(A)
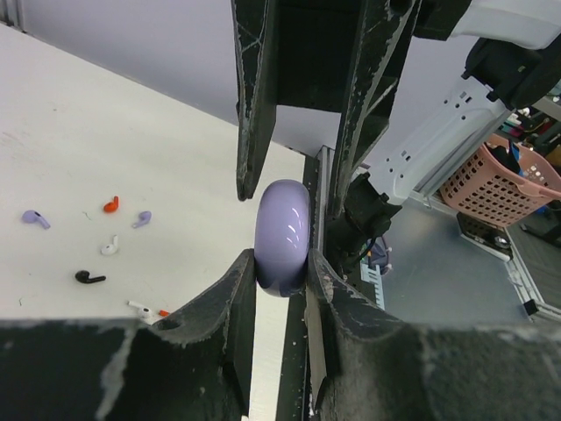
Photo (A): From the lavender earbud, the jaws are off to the right as seen in the photo.
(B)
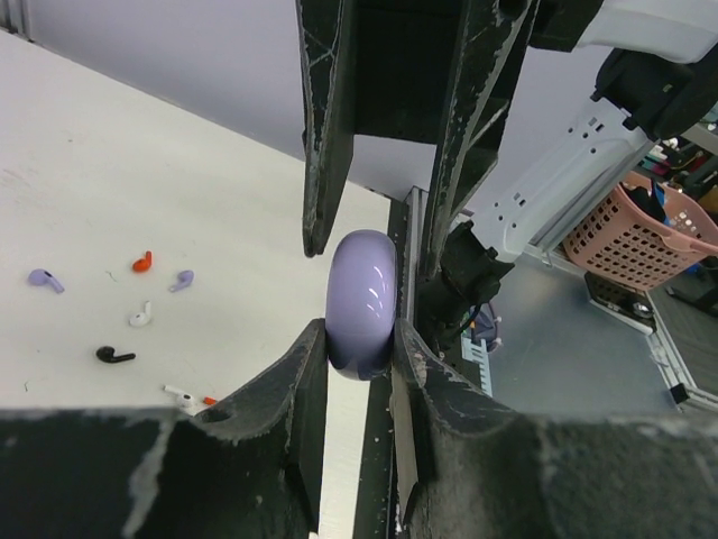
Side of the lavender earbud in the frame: left.
